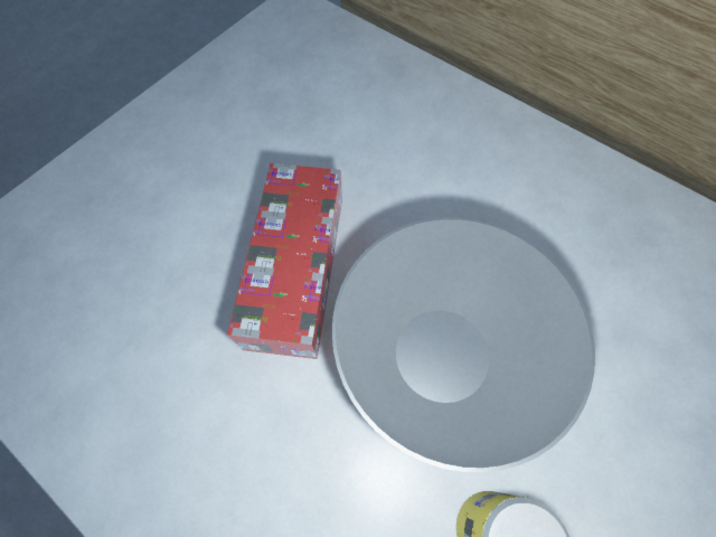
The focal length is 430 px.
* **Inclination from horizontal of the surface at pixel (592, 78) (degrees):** 90
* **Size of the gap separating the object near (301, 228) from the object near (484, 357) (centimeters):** 3.4
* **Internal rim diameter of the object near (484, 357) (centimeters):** 24.9
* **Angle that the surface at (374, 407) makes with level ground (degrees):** 63
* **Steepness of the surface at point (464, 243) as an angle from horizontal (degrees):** 63
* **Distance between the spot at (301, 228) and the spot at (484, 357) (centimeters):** 27.0
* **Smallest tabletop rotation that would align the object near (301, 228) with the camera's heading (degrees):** 7
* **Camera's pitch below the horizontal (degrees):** 65
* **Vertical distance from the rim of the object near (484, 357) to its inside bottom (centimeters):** 10.9
